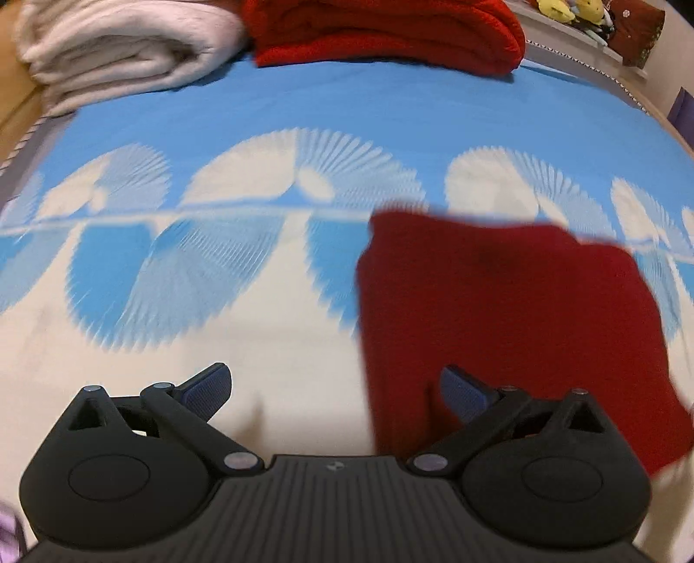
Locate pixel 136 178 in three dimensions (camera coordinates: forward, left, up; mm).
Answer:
(358, 276, 150)

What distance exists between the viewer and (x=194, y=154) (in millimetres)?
377

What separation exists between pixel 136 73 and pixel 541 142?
779mm

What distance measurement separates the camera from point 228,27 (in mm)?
431

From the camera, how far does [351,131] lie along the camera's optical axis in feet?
1.314

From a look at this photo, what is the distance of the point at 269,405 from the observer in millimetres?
234

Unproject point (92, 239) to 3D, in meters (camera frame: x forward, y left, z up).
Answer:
(0.309, 0.304, 0.061)

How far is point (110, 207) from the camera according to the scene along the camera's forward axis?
0.334 meters

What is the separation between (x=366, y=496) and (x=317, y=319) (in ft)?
0.726

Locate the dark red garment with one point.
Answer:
(498, 312)

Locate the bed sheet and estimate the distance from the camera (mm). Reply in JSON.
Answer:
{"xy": [269, 108], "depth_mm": 431}

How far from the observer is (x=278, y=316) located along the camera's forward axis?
270 mm

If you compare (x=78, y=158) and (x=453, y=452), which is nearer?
(x=453, y=452)

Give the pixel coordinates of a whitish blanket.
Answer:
[116, 47]

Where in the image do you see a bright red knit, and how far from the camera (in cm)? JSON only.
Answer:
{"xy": [382, 30], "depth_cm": 46.8}

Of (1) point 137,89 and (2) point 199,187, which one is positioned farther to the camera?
(1) point 137,89

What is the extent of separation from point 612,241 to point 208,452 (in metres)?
0.504

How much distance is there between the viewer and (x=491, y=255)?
0.204 metres

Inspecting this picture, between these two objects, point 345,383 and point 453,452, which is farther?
point 345,383

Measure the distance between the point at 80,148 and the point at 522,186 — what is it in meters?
0.732

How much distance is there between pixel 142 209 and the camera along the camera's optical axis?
330 millimetres
